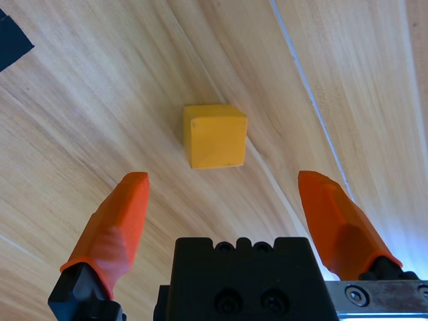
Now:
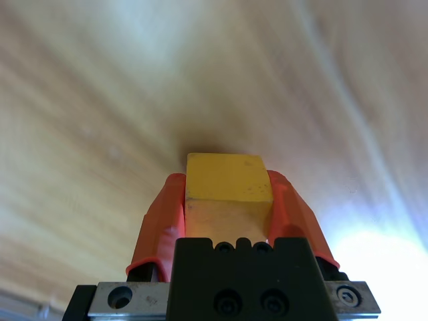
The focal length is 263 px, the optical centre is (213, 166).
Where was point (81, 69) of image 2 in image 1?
[99, 128]
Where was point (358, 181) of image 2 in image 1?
[265, 196]
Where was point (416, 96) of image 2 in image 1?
[285, 145]
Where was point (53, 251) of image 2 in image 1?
[36, 276]
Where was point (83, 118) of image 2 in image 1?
[93, 158]
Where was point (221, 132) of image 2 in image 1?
[181, 166]
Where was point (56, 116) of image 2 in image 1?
[75, 157]
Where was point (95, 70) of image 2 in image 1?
[108, 129]
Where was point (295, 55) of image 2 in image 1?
hidden
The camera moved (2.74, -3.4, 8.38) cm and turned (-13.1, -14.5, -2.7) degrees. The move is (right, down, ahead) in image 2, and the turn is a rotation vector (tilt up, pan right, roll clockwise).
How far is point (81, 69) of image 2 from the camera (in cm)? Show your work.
In image 1: (99, 128)
Lens distortion: small
Without the rotation = (99, 128) rotated by (13.1, 14.5, 2.7) degrees = (171, 65)
Shift in x = 171 − 81 = 90 px
Pixels from centre = 171 − 213 = -42 px
Depth = (focal length × move right − pixels from centre × move ahead) / shift = (263 × 2.74 − (-42) × 8.38) / 90 = (720.62 − (-351.96)) / 90 = 1072.58 / 90 = 11.9 cm
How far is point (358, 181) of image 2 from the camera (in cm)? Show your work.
In image 1: (265, 196)
Lens distortion: small
Without the rotation = (265, 196) rotated by (13.1, 14.5, 2.7) degrees = (339, 140)
Shift in y = 140 − 181 = -41 px
Pixels from centre = 140 − 166 = -26 px
Depth = (focal length × move down − pixels from centre × move ahead) / shift = (263 × (-3.4) − (-26) × 8.38) / (-41) = (-894.2 − (-217.88)) / (-41) = -676.32 / (-41) = 16.5 cm
